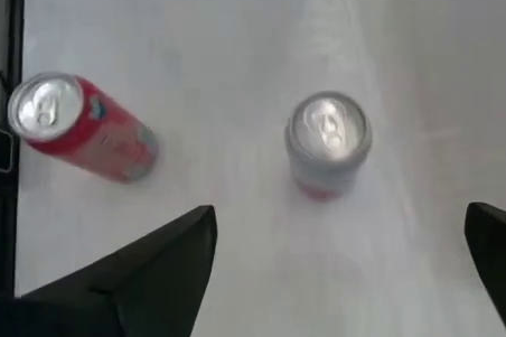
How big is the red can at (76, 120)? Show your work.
Real size ≈ 12.7 cm
Opposite edges: (15, 96), (157, 153)
Apparent size = √((157 - 15)² + (153 - 96)²) = 153 px
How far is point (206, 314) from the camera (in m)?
0.341
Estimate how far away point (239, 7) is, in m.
0.431
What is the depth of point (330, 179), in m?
0.284
